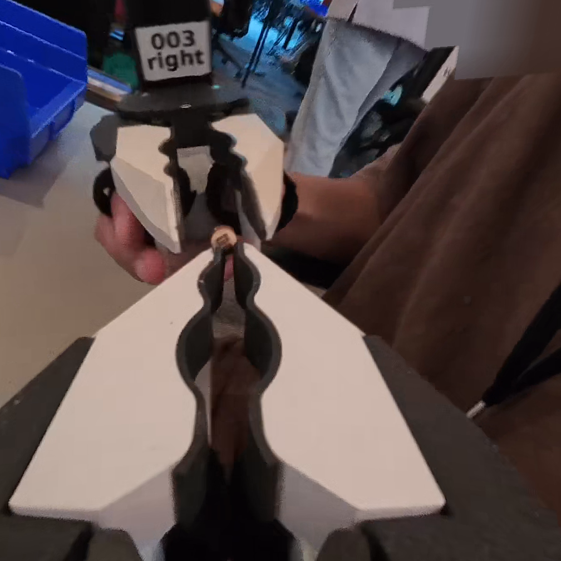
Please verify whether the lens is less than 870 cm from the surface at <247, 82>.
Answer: Yes
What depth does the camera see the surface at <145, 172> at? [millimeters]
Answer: It's 167 mm away.
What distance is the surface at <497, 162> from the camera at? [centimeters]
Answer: Roughly 28.7 cm.
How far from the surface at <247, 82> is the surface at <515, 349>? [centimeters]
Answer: About 461.3 cm, straight-line.
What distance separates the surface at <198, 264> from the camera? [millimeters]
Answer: The depth is 121 mm.
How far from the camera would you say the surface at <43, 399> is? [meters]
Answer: 0.076 m.
